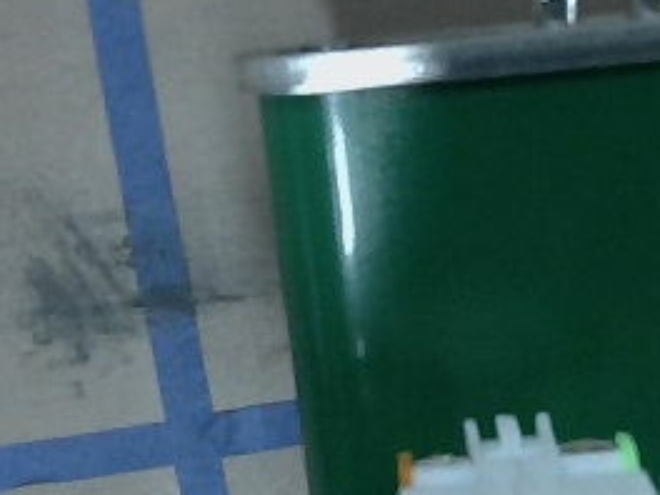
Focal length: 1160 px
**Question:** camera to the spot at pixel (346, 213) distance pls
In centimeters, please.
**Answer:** 16.8 cm.

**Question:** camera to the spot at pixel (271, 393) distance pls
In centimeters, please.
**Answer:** 24.7 cm.

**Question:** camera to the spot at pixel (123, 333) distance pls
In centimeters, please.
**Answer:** 24.5 cm.

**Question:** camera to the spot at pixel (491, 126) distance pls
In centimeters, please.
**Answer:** 16.4 cm.

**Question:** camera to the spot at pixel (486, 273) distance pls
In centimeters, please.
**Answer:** 17.0 cm.

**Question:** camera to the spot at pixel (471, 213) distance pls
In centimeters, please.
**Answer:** 16.8 cm.

